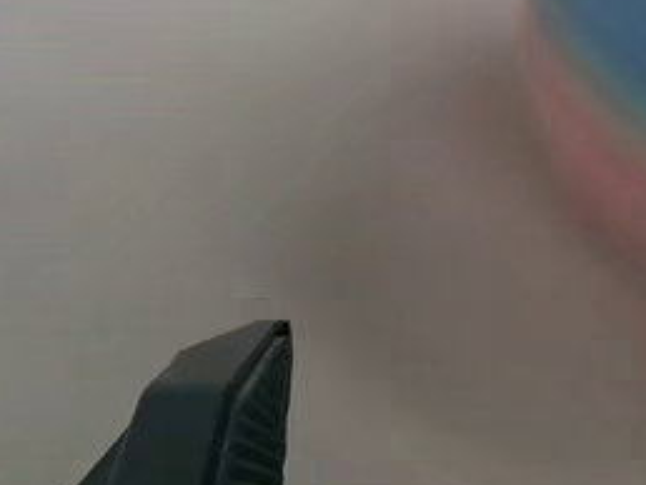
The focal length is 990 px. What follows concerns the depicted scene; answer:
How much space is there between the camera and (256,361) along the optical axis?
0.083 metres

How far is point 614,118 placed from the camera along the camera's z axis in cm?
20.1

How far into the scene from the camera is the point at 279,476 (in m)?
0.085

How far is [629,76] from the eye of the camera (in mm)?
190
